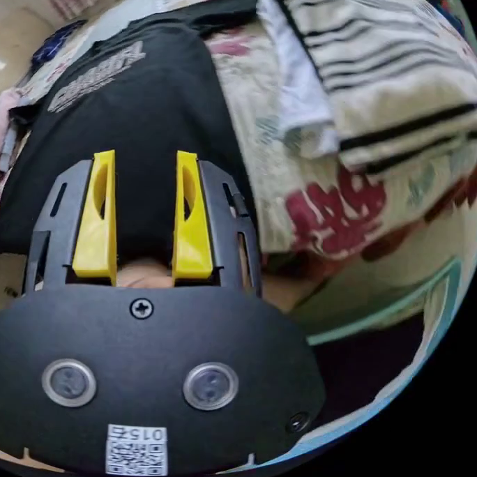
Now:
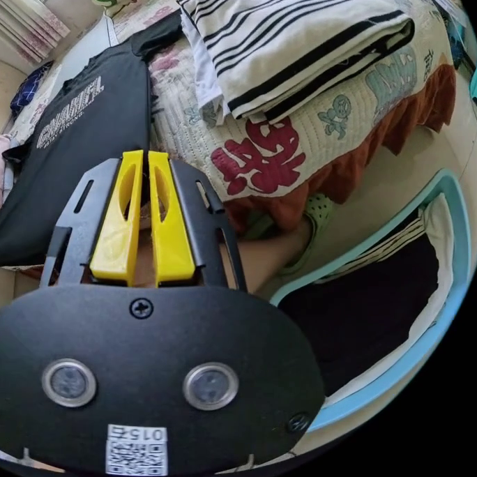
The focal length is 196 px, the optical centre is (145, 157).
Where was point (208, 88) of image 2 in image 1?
[303, 102]
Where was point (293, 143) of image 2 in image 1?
[379, 208]
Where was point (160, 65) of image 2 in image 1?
[224, 49]
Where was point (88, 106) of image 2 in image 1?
[121, 73]
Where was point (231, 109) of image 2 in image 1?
[342, 148]
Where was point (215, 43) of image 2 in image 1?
[322, 45]
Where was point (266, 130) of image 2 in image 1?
[358, 184]
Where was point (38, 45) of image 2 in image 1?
[72, 1]
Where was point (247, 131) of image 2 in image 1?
[338, 178]
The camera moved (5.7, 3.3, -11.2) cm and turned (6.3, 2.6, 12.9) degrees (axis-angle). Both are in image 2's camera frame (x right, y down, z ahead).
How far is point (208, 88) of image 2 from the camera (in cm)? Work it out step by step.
Match in image 1: (303, 102)
Lens distortion: too large to triangulate
Depth: about 31.4 cm
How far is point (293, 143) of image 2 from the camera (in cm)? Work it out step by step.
Match in image 1: (379, 208)
Lens distortion: too large to triangulate
Depth: about 24.0 cm
